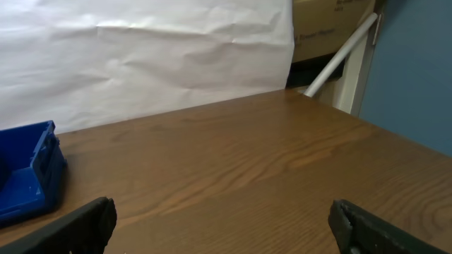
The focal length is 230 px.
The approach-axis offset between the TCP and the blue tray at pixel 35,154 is 18 cm.
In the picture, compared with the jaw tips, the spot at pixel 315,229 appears lower.
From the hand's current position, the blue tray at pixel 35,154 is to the left.
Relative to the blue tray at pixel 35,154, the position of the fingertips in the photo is lower.
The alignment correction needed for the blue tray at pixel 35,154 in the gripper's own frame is 26 cm to the left and 10 cm down.
